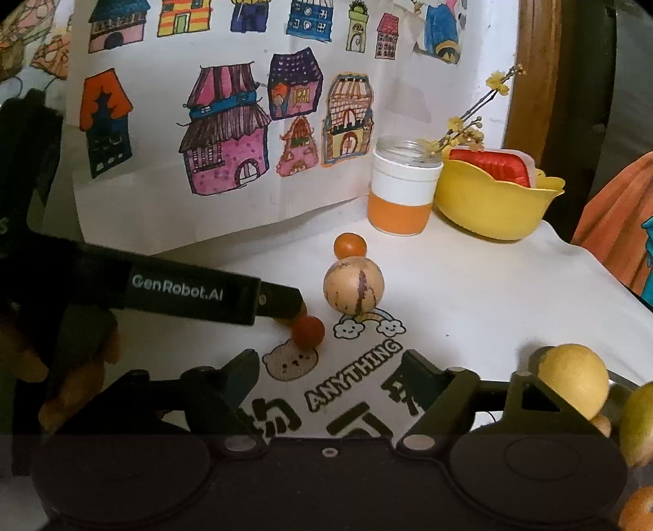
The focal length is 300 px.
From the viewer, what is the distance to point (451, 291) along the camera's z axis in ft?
0.934

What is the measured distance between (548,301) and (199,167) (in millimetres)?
376

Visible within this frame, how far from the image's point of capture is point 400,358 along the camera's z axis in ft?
0.713

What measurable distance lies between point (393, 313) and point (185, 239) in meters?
0.189

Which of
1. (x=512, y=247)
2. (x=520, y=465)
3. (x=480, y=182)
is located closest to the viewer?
(x=520, y=465)

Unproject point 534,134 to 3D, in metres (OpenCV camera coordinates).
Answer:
(0.345, -0.248, 0.385)

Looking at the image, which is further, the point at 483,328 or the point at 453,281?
the point at 453,281

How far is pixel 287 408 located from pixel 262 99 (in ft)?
0.774

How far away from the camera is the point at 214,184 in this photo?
23.8 cm

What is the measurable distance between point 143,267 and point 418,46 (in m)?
0.405

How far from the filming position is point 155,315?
9.03 inches

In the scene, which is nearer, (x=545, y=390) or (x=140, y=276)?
(x=545, y=390)

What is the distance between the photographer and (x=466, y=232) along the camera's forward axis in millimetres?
388

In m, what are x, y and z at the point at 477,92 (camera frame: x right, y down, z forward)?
(0.267, -0.343, 0.427)

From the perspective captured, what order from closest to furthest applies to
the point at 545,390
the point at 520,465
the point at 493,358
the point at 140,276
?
the point at 520,465 → the point at 545,390 → the point at 140,276 → the point at 493,358

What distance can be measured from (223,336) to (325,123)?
21.9 cm

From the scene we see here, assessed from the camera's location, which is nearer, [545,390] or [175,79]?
[545,390]

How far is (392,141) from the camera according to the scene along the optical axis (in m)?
0.334

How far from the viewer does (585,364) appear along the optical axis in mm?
146

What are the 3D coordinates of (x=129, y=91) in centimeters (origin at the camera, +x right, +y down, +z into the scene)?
(-14.5, -13.8, 15.3)

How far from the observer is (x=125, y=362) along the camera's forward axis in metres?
0.187

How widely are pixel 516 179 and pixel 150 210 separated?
391 mm

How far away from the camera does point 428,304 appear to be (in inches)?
10.54
